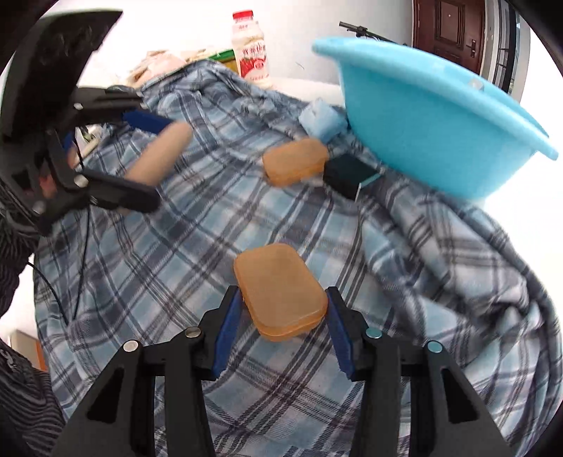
> Give me the range from the camera to the orange case at [286, 302].
Roughly 11 cm.
> Tell me how wide the orange case at [286, 302] is.
Roughly 4 cm.
